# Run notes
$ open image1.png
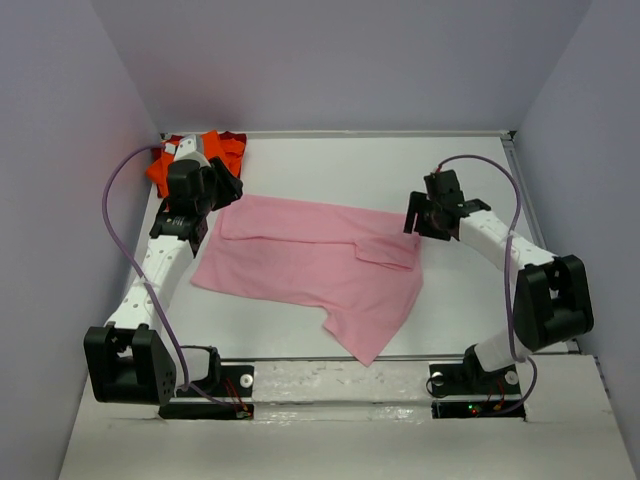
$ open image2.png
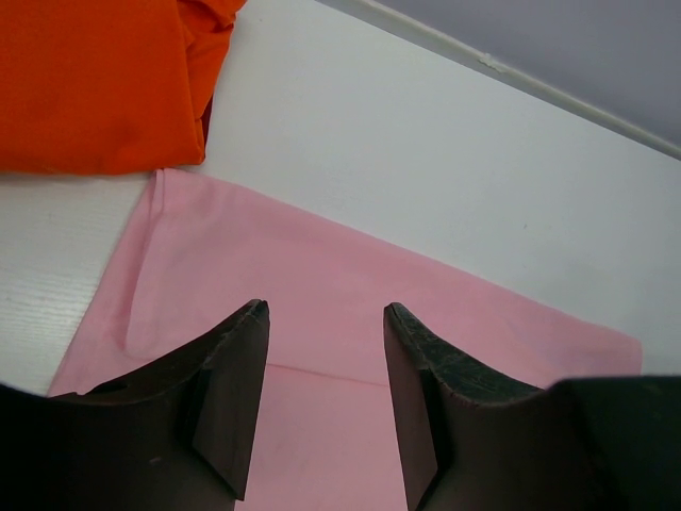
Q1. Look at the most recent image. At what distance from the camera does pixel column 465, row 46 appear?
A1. Close to 52.4 cm.

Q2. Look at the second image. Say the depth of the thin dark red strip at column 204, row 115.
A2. Roughly 35.4 cm.

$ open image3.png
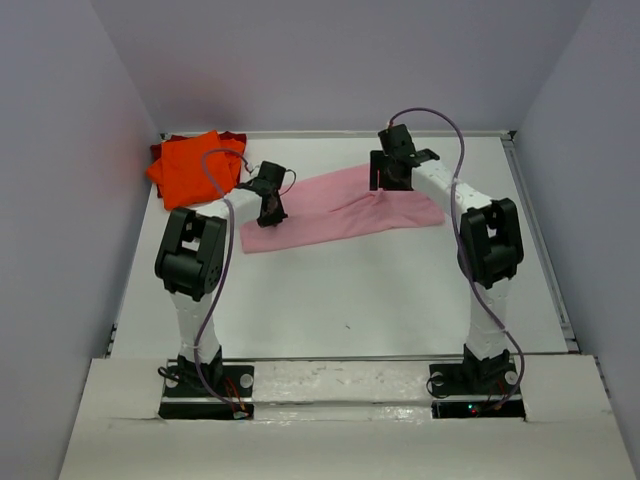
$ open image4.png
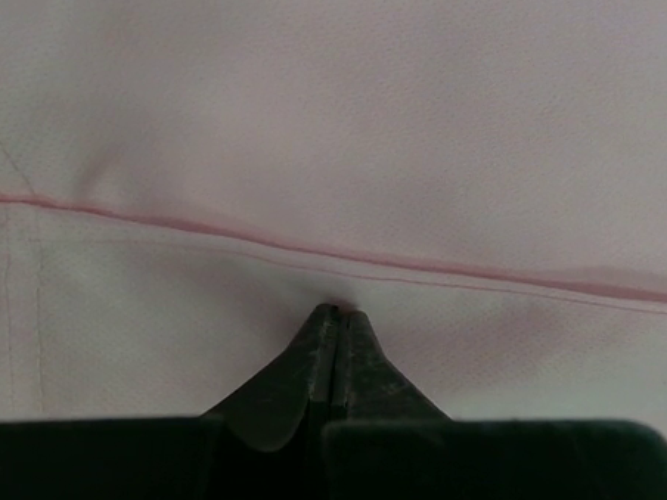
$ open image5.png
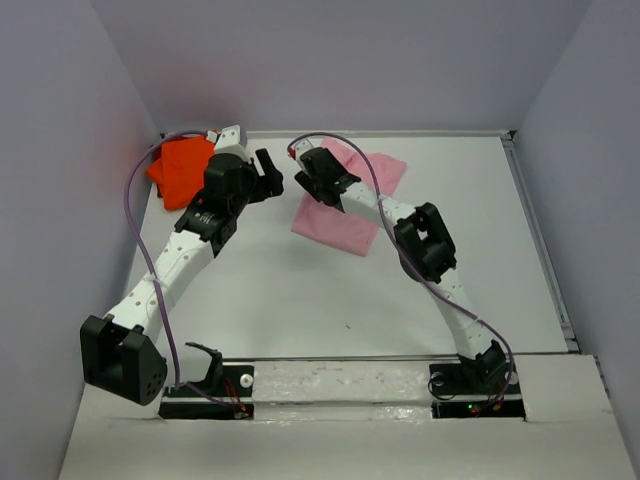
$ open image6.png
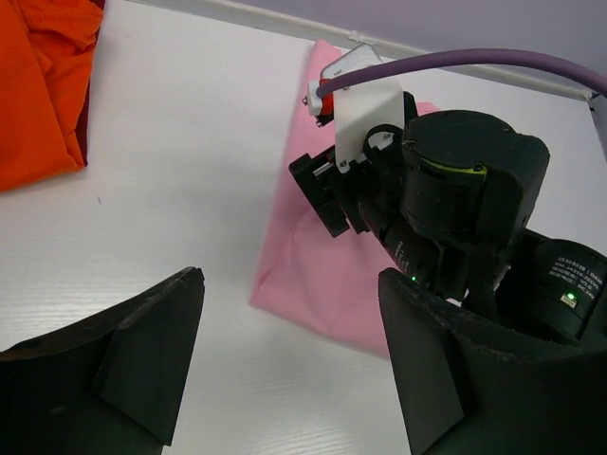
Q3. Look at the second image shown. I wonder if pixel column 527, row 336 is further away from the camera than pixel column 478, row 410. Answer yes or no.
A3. Yes

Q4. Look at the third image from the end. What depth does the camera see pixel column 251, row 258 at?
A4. 14.1 cm from the camera.

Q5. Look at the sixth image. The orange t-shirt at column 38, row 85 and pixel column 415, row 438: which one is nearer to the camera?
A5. Pixel column 415, row 438 is closer to the camera.

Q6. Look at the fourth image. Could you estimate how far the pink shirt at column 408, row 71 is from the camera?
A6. It's roughly 12.5 cm from the lens.

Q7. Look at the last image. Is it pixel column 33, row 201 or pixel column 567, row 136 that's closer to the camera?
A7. Pixel column 33, row 201 sits closer.

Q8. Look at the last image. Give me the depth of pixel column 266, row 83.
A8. Looks like 45.6 cm.

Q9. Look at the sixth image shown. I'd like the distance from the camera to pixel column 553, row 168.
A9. It's 61.0 cm away.

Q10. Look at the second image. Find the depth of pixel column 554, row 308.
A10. Depth: 49.1 cm.

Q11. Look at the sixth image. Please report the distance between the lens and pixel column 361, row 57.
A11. It's roughly 24.2 cm from the lens.

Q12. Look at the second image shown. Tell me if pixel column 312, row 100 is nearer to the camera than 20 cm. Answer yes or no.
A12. No

